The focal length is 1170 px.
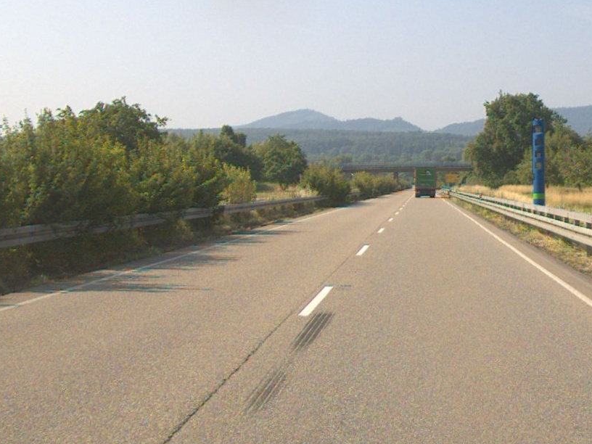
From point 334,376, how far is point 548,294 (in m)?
7.88

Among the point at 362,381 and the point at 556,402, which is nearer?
the point at 556,402

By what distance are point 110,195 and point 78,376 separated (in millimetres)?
14547

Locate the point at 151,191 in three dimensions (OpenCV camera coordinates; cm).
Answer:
(-352, -73, 2952)

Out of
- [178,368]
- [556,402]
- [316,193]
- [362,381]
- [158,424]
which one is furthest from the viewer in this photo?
[316,193]

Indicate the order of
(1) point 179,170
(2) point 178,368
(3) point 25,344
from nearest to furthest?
(2) point 178,368, (3) point 25,344, (1) point 179,170

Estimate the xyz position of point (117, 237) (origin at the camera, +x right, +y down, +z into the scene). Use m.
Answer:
(-3.98, 0.33, 27.14)

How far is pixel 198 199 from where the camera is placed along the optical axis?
3666 centimetres

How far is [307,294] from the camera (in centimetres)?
1642

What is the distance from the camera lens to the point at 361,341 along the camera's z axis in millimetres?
11558

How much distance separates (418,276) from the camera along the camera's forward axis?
64.4 ft

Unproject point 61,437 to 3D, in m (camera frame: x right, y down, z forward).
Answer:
(-1.40, 1.23, 7.34)

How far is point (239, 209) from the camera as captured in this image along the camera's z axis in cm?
4435

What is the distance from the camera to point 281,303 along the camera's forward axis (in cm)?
1526

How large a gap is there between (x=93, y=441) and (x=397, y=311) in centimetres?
742

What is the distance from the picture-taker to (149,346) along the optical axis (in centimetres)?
1126

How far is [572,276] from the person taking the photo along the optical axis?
19.7 meters

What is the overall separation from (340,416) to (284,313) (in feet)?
20.4

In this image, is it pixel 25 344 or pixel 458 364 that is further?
pixel 25 344

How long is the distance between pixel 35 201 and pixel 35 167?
563 mm

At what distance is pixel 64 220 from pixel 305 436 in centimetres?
1601

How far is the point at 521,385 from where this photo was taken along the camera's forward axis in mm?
8958

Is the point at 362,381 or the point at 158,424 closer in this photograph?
the point at 158,424
